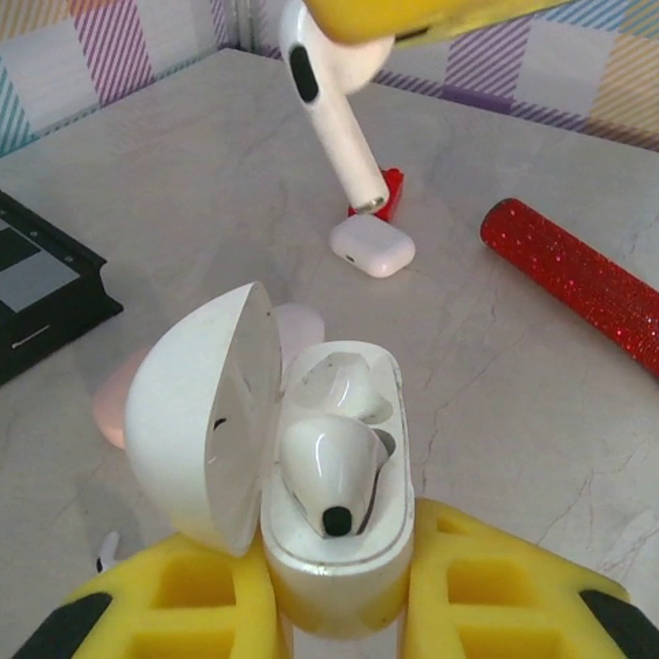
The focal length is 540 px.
Input: How wide is the white charging case near (338, 544), so I know how far to open the claw? Reply in plain English.
Output: I'd estimate 41 millimeters.
Input: Find the real distance, not the image one, between the white charging case near (338, 544) and the red glitter microphone near (622, 309). Reply in plain English.
Output: Looks like 313 millimeters.
Input: the depth at the closed white case near (374, 247)? Reply in plain English.
Output: The depth is 378 millimeters.
